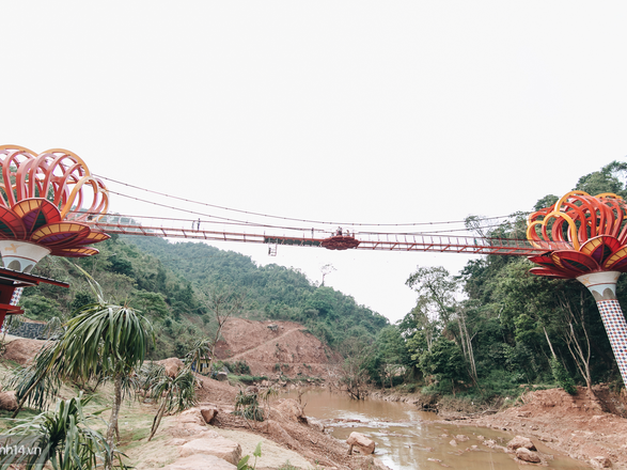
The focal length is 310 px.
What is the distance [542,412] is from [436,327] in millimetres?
10957

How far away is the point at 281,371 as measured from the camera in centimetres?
4297

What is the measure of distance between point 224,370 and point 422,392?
779 inches

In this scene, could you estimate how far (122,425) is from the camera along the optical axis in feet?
33.0

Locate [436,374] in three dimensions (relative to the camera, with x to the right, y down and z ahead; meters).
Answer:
(9.54, 10.94, 24.99)

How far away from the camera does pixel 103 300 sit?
6536 millimetres

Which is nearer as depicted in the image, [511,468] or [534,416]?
[511,468]

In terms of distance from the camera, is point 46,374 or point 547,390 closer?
point 46,374

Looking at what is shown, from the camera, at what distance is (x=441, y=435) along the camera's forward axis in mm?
16779

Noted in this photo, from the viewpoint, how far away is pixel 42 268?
2441 cm

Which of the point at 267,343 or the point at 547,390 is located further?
the point at 267,343

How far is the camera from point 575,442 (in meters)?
14.3

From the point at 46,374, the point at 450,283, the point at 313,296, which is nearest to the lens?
the point at 46,374

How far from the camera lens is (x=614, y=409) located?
16819 millimetres

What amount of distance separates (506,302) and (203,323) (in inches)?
1456

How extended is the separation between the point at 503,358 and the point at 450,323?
446cm

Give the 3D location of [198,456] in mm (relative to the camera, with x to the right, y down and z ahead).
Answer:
(-2242, 4281, 5925)

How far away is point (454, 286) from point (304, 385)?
24.6 meters

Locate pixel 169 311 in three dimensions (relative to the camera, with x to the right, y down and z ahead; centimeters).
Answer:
(-1818, 960, 3833)

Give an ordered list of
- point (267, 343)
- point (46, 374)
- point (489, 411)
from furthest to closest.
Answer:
point (267, 343) → point (489, 411) → point (46, 374)

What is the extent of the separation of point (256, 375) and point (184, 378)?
32.4 m

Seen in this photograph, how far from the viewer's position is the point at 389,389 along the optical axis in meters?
33.4

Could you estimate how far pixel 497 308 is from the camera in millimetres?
25987
